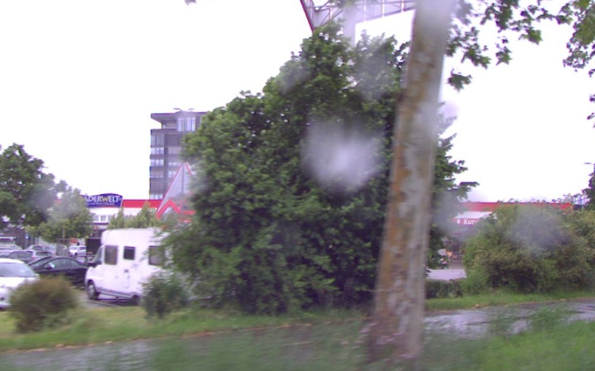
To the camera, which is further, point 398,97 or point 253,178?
point 253,178

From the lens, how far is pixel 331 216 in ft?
49.2

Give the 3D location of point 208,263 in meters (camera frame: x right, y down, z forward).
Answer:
(-1.89, 1.58, 13.52)

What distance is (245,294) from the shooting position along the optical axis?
1380 cm

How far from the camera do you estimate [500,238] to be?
22.9m

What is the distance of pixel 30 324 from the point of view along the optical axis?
36.1 feet

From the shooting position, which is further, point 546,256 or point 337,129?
point 546,256

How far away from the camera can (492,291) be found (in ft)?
70.2

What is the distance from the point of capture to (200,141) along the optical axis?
17211 millimetres

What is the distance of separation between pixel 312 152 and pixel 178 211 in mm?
3420

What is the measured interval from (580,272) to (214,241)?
17040 millimetres

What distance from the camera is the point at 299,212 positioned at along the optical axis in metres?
13.9

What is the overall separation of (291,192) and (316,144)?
1.28 metres

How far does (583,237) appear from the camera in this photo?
77.5ft

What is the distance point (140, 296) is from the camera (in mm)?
12558

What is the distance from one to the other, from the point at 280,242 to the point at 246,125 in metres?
4.91

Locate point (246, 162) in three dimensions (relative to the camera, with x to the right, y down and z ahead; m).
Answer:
(-1.28, -0.54, 15.89)

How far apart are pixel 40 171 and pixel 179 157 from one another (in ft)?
66.3

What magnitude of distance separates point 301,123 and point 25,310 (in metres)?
7.58

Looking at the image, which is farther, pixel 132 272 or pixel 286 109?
pixel 132 272

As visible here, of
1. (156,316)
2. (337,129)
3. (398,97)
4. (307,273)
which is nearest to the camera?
(398,97)

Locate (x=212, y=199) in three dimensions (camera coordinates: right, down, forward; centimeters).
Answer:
(-183, 30, 1380)

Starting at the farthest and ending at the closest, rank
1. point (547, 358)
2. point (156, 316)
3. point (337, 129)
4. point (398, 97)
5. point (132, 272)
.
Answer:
point (132, 272) → point (337, 129) → point (156, 316) → point (547, 358) → point (398, 97)
